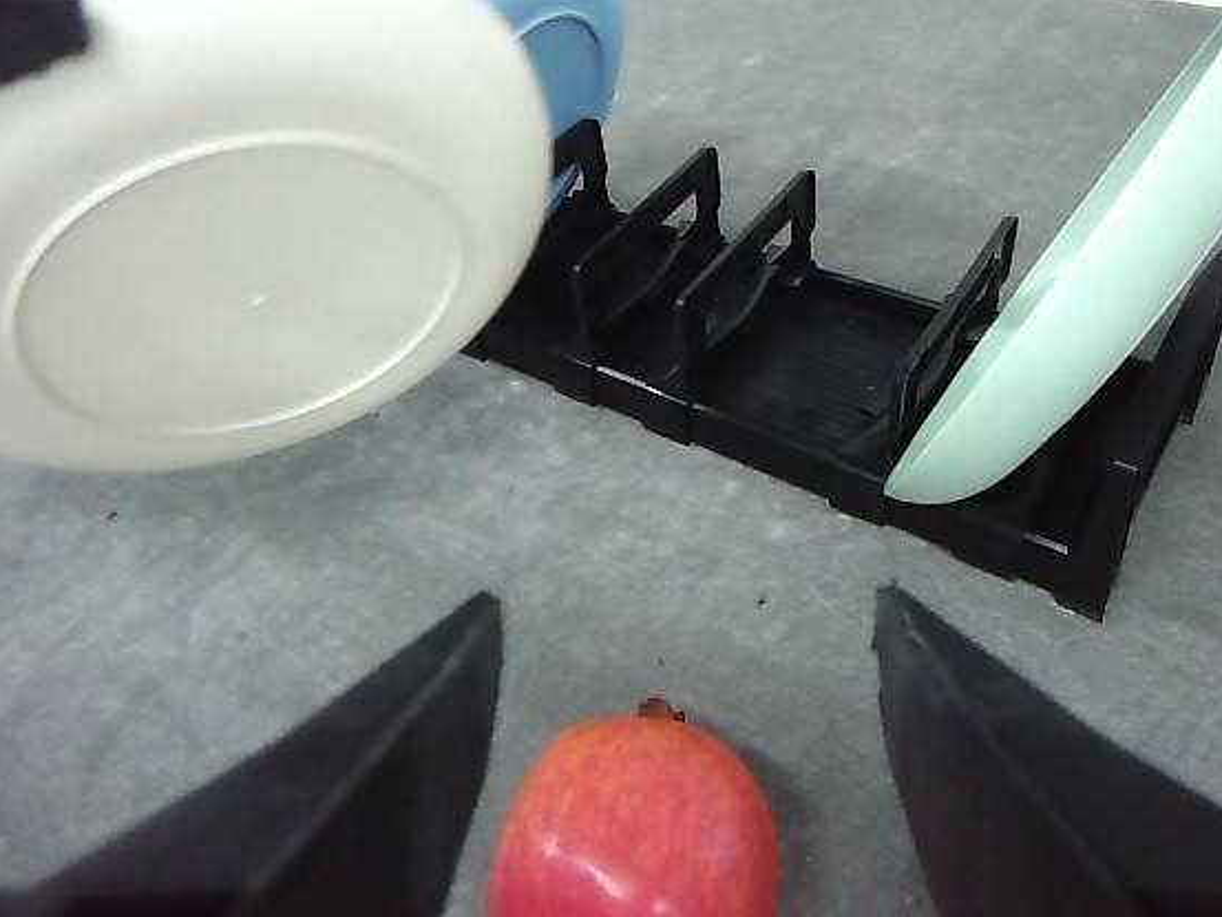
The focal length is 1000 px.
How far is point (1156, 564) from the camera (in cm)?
35.9
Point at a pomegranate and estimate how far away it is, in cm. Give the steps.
Pixel: (633, 818)
Edges: (511, 807), (770, 807)
Size in pixels = 770 - 511 = 259 px
Physical size ≈ 6.9 cm
Depth = focal length * physical size / size in pixels = 1000 * 6.9 / 259 = 26.6 cm
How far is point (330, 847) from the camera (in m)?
0.076
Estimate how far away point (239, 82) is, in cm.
24.8
